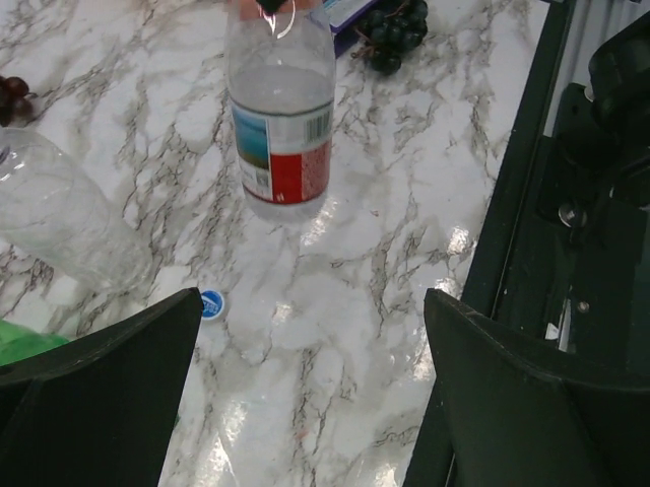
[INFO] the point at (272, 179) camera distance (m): 0.250
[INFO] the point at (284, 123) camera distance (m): 0.221
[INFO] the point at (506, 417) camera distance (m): 0.081
